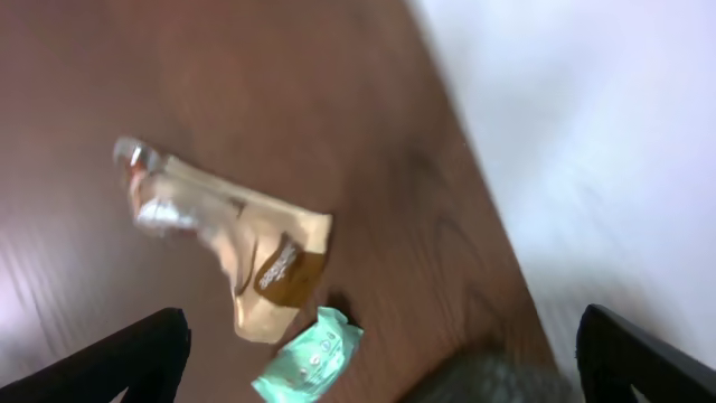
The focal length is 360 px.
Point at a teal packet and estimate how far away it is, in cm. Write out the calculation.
Pixel: (302, 373)
Edge pixels: (289, 343), (334, 382)
Size in the image = sqrt((334 - 289)^2 + (382 - 343)^2) = 60 px
Real size ≈ 6.3 cm
Distance = focal length * real size / size in the image = 360 * 6.3 / 60 = 37.8 cm
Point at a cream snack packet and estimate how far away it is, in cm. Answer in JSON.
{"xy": [264, 235], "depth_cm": 35.3}
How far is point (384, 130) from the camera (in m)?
0.472
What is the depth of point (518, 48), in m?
0.415
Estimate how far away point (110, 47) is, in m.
0.349
